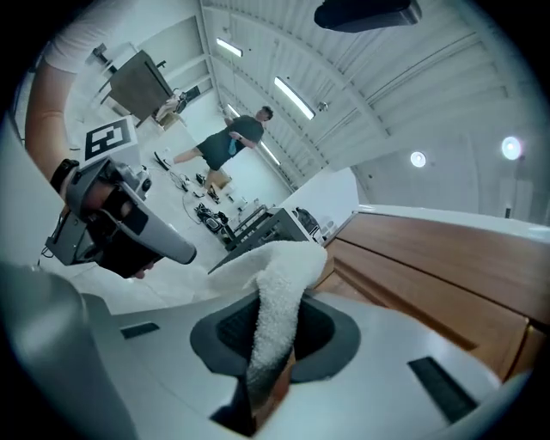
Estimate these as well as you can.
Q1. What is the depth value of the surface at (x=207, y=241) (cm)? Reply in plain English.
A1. From where the picture was taken, the surface at (x=207, y=241) is about 131 cm away.

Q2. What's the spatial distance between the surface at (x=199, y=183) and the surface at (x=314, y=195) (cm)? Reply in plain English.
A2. Measured in 3D, the distance from the surface at (x=199, y=183) to the surface at (x=314, y=195) is 299 cm.

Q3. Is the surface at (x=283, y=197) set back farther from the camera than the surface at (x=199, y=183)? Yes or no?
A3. yes

